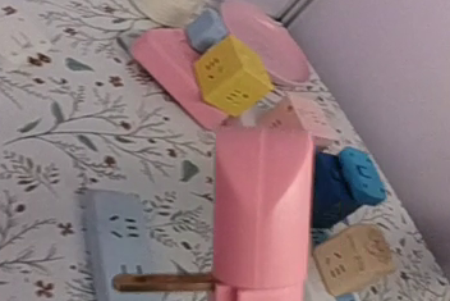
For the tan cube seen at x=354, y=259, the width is 2.9 inches.
